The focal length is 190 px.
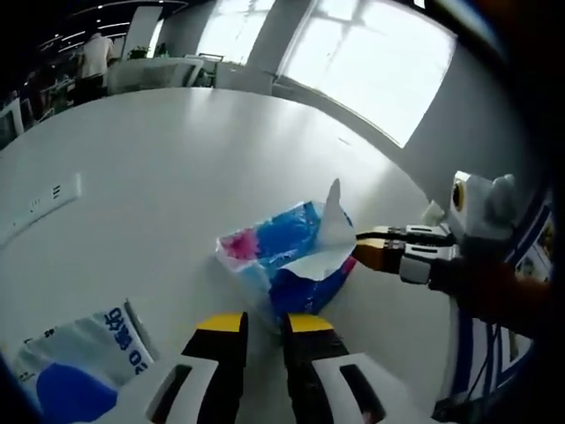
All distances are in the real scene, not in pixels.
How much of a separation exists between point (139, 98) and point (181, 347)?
2.320 feet

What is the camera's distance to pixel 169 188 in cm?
20.4

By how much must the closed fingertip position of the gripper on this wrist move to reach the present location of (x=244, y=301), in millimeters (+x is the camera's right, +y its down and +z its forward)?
(-25, 17, 27)

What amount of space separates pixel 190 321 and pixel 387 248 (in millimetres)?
185

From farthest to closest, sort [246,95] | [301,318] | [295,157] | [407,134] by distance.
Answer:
[407,134]
[246,95]
[295,157]
[301,318]

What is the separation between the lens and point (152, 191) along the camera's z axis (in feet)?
0.632

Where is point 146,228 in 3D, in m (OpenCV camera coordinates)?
(-0.134, 0.005, 0.162)

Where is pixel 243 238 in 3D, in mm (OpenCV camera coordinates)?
(-27, 12, 152)

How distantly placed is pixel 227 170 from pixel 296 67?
2375 millimetres

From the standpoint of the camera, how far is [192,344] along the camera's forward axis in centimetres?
6.7

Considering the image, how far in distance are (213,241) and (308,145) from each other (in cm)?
34.5

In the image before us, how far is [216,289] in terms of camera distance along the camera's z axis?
151 mm

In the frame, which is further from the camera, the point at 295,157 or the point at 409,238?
the point at 295,157

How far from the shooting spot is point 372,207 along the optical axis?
348mm

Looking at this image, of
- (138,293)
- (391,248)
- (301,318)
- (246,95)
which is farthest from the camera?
(246,95)

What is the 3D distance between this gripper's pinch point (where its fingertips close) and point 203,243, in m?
0.091

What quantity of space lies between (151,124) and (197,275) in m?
0.351

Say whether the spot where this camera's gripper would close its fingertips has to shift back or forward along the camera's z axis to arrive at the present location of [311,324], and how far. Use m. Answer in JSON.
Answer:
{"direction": "back", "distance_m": 0.033}

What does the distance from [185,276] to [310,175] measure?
259mm

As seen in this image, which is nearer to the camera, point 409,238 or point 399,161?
point 409,238

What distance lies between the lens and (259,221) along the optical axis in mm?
216

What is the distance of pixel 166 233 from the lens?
0.167 metres

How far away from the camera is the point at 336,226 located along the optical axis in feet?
0.434

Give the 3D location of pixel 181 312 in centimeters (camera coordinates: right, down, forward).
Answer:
(-7.7, 7.2, 12.7)

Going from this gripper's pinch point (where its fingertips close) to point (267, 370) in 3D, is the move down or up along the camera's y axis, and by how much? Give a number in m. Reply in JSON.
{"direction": "down", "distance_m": 0.067}

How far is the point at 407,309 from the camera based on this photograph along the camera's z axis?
0.651ft

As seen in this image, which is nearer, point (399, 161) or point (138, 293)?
point (138, 293)
